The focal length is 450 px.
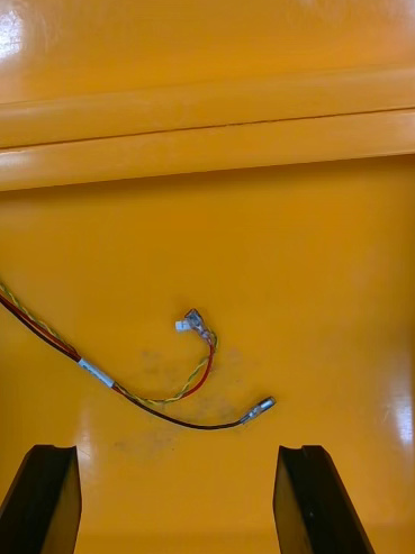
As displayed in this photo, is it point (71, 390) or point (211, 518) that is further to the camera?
point (211, 518)

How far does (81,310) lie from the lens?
0.242 meters

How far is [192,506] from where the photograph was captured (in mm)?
283

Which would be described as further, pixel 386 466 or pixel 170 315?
pixel 386 466

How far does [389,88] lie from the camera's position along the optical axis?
0.148m

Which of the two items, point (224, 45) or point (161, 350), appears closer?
point (224, 45)

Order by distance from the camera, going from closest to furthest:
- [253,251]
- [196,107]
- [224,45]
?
[196,107] → [224,45] → [253,251]

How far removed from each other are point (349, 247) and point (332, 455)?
0.408 feet

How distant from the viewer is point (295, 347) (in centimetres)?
24.9

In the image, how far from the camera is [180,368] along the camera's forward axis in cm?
25.3

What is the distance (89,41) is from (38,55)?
0.085ft

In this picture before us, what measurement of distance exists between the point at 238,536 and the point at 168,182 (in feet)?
0.739

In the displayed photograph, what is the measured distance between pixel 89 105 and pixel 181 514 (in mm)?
250

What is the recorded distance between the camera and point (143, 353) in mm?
250

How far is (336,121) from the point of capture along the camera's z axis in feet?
0.495

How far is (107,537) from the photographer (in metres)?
0.293

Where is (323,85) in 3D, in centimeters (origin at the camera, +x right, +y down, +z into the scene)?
(3.9, -6.5, 14.8)

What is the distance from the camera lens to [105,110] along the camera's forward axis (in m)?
0.150

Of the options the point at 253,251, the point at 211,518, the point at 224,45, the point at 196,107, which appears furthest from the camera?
the point at 211,518

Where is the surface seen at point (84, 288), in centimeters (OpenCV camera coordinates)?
(-6.6, 0.6, 23.8)

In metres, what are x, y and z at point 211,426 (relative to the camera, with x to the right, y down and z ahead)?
(0.002, 0.086, 0.265)

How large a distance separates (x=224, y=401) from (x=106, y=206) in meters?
0.128

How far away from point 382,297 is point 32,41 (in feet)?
0.716
